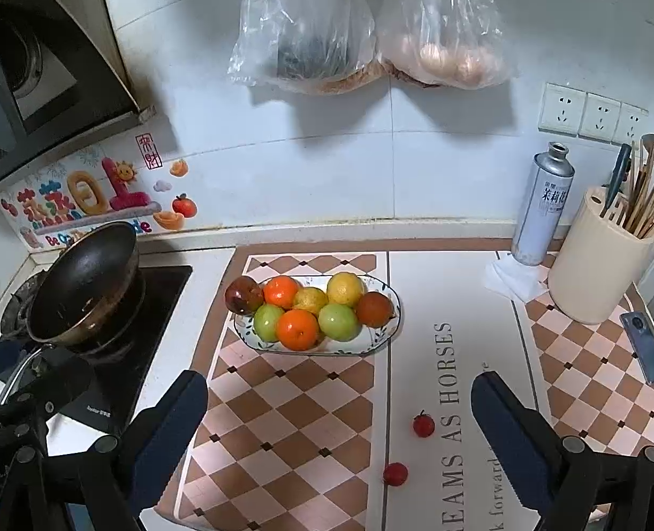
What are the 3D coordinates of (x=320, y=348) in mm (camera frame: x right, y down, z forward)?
(-10, 129, 504)

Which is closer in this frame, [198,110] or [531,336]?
[531,336]

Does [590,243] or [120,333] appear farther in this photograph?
[120,333]

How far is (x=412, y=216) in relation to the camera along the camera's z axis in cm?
64.6

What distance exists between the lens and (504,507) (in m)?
0.294

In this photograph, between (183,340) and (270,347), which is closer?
(270,347)

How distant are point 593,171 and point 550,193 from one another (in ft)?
0.571

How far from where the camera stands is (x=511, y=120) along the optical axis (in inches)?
18.24

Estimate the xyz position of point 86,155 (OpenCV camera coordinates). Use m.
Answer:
(-0.550, -0.258, 0.579)

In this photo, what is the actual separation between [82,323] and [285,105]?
49.3cm

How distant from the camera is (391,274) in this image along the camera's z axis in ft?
2.003

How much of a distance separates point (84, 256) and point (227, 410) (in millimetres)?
510

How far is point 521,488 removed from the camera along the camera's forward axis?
6.1cm

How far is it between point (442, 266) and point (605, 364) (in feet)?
1.201

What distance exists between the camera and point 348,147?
0.553 meters

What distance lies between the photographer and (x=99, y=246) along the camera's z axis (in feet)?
2.057

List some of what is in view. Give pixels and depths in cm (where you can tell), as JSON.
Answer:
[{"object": "black wok", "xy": [84, 286], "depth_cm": 61.0}, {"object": "phone", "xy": [643, 348]}, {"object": "oval patterned dish", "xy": [383, 335], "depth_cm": 49.9}, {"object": "cream utensil holder", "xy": [598, 270], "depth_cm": 39.0}, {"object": "spray can", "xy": [544, 204], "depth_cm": 47.6}]

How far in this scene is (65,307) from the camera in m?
0.569
